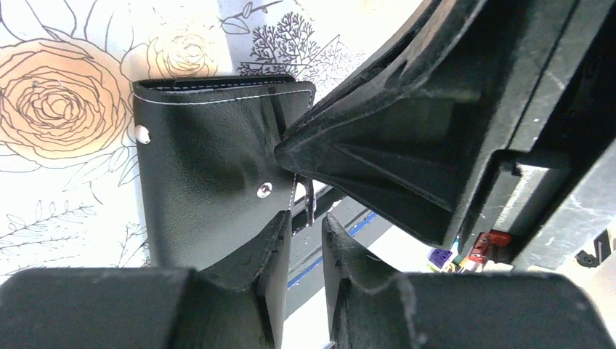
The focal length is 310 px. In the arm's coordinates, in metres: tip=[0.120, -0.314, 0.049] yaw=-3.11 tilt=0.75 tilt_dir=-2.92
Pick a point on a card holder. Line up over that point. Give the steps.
Card holder: pixel (212, 121)
Spot straight below the gripper: (257, 175)
Error right in the image ≈ -0.024 m
Error up in the image ≈ 0.052 m
Image right, in the arm's axes = (cos(yaw), sin(yaw)) = (cos(-3.11), sin(-3.11)) = (-1.000, -0.032)
Image up, in the arm's axes = (-sin(yaw), cos(yaw)) = (0.032, -1.000)
Move = error right × image right + error up × image up = -0.024 × (-1.000, -0.032) + 0.052 × (0.032, -1.000) = (0.026, -0.051) m
Target = tip + move = (0.120, -0.314) + (0.026, -0.051) = (0.146, -0.365) m
Length of the move = √(0.026² + (-0.051)²) = 0.057 m
Lined up before moving (within 0.02 m)? 0.057 ≥ 0.02, so no
